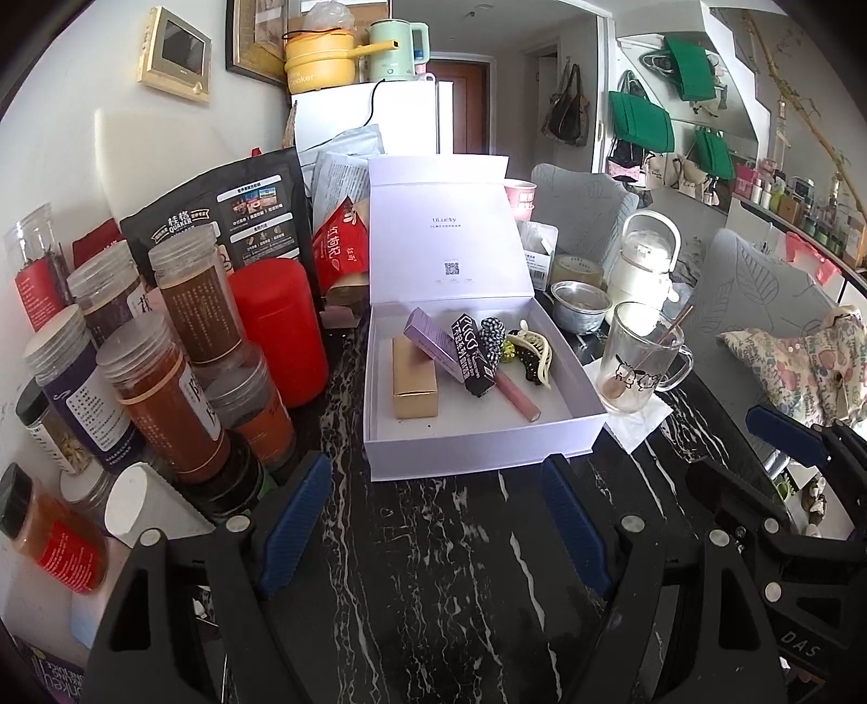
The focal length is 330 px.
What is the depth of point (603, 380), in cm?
34.6
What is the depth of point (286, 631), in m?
0.178
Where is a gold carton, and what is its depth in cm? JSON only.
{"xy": [415, 379], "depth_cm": 33.5}
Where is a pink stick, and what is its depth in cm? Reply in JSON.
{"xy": [515, 393], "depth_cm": 35.6}
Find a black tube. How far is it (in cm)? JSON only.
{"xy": [473, 355], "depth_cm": 35.1}
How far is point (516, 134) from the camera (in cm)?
265.4
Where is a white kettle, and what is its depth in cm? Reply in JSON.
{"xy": [648, 260], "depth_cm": 37.5}
